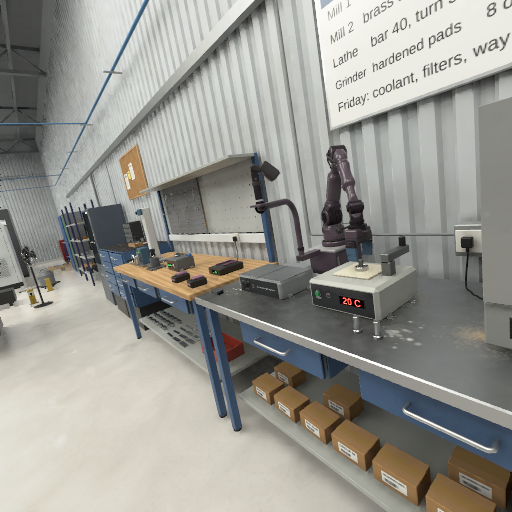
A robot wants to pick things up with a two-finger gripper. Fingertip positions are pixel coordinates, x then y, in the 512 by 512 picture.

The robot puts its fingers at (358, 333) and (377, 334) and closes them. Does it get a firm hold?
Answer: No

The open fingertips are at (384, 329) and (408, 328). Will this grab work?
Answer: No

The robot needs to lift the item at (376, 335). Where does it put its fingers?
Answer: [[368, 331], [386, 331]]

